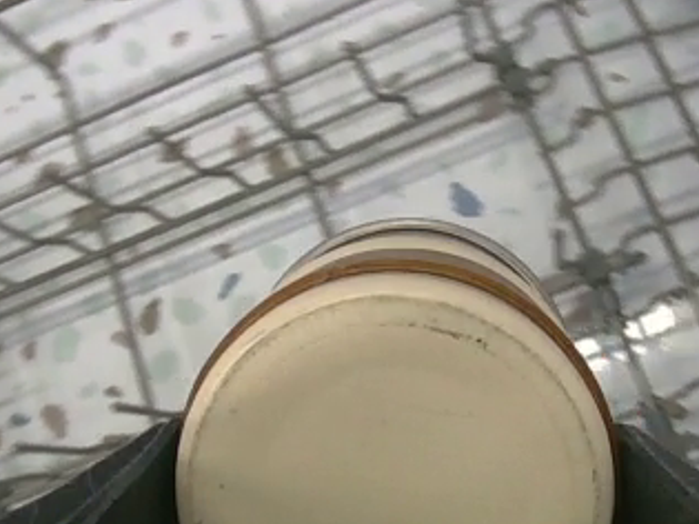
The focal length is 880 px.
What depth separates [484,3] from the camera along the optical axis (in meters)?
0.469

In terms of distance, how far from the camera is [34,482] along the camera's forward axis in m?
0.461

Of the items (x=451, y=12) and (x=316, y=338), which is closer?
(x=316, y=338)

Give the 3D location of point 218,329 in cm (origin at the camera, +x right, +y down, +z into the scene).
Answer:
(-6.8, 3.6, 45.9)

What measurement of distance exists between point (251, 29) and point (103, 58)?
0.294 feet

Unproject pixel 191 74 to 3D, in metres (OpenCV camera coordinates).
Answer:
(-0.087, -0.103, 0.503)

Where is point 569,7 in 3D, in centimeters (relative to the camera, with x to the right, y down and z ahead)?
(11.4, -13.1, 45.7)

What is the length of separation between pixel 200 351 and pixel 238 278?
0.043 m

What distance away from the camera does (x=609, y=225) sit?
0.423 metres

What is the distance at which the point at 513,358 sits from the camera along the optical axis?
0.384 ft

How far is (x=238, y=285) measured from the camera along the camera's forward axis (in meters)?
0.463

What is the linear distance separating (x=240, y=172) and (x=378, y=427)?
0.370m

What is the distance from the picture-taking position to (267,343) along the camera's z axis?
0.123 metres

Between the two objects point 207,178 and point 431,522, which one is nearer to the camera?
point 431,522

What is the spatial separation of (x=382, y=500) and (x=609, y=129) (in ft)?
1.155

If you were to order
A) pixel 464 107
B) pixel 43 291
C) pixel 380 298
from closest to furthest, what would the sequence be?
pixel 380 298 < pixel 464 107 < pixel 43 291

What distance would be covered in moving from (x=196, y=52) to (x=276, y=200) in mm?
103

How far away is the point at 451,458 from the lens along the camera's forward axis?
0.120 metres

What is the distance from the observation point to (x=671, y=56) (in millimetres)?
437

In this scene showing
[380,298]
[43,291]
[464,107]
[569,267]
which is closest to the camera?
[380,298]

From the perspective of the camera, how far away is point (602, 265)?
380 mm

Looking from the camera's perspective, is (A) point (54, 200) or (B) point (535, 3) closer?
(B) point (535, 3)

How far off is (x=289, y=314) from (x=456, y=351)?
0.024 meters
